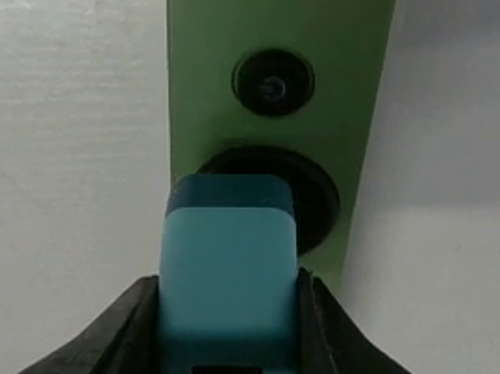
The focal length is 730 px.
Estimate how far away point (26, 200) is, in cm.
22.0
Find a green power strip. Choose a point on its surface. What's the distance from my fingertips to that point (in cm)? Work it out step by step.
Where the fingertips would meet: pixel (229, 290), depth ≈ 14.9 cm
Green power strip: pixel (280, 13), depth ≈ 14.4 cm
Forward = object depth - fingertip depth = 14.4 - 14.9 = -0.5 cm
Right of the fingertips ≈ 1.0 cm
Down from the fingertips ≈ -5.5 cm
Distance = √(forward² + right² + down²) = √((-0.5)² + 1.0² + (-5.5)²) = 5.6 cm
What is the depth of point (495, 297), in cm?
23.8
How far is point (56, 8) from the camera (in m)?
0.177
